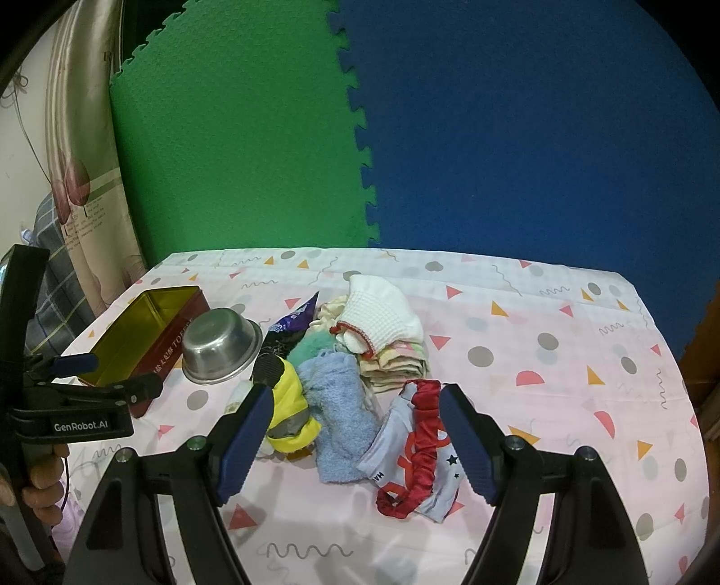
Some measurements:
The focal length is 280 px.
| the point at (554, 190) depth (from camera) (cm) | 35 |
| lens-to-point at (308, 196) distance (cm) | 51 |
| larger camera distance the point at (481, 159) or the point at (445, 524) | point at (481, 159) |
| front-most of the point at (381, 263), the point at (250, 371) | point at (250, 371) |
| line length the point at (554, 190) to the point at (505, 312) (cm) | 25 |
